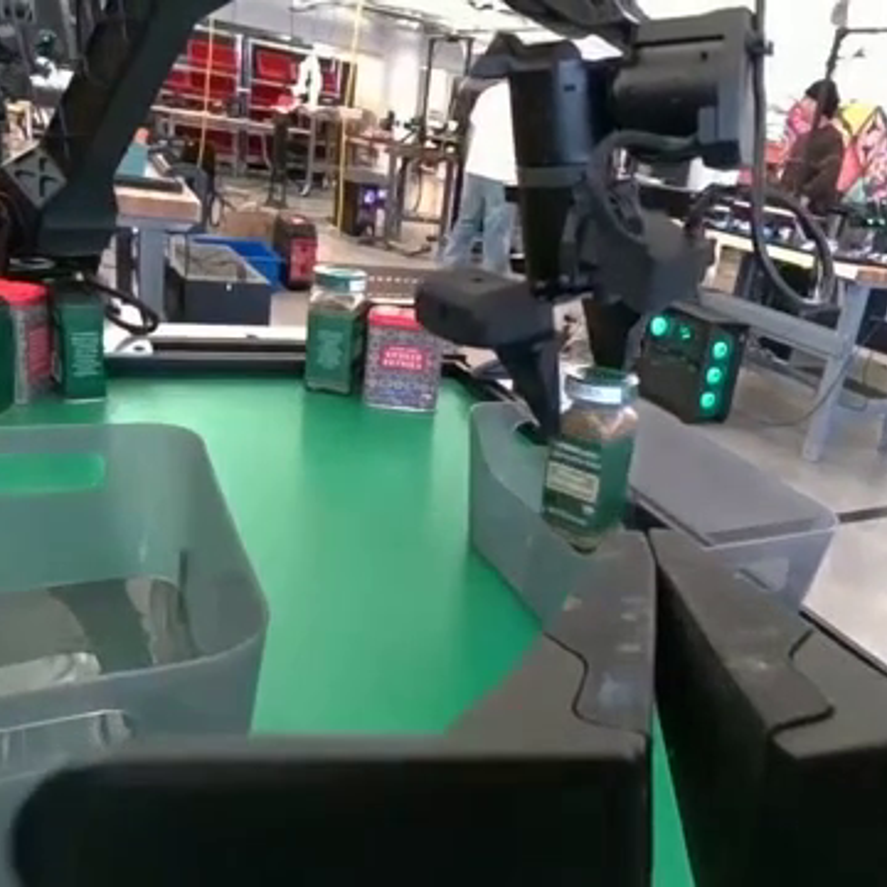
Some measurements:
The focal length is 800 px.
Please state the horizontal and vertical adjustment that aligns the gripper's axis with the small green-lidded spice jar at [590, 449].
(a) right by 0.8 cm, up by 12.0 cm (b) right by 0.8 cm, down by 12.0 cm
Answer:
b
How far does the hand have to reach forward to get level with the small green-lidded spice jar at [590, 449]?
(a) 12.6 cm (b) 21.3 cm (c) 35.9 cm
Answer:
c
